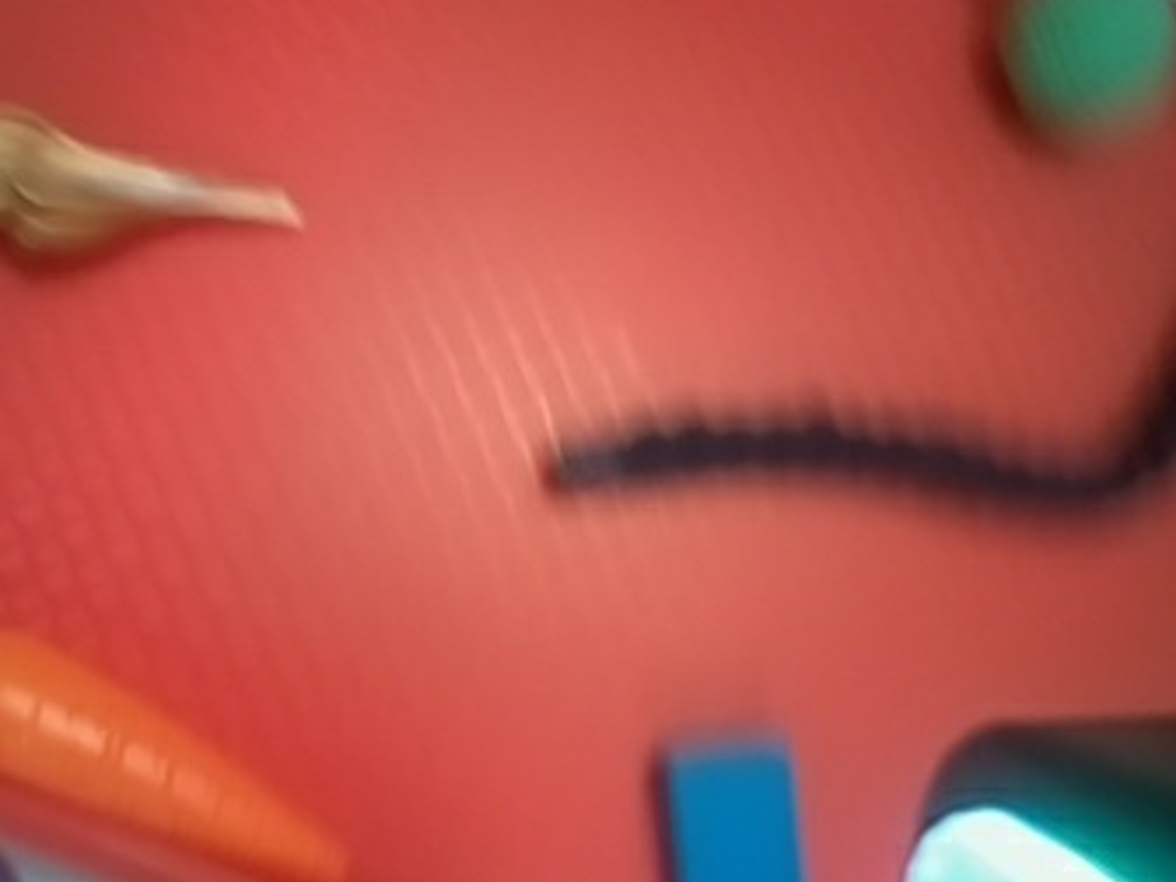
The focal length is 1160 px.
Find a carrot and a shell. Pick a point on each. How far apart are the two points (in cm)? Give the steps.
Carrot: pixel (89, 719), depth ≈ 24.2 cm
Shell: pixel (68, 187), depth ≈ 24.3 cm
Difference across the image ≈ 11.3 cm
Depth difference = 24.3 − 24.2 = 0.1 cm
Distance = √(difference across the image² + depth difference²) = √(11.3² + 0.1²) = 11.3 cm
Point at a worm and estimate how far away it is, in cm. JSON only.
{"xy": [943, 453], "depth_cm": 28.7}
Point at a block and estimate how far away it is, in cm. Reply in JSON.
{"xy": [743, 869], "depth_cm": 26.4}
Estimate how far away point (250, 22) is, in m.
0.275
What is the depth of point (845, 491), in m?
0.283
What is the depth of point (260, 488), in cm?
26.7
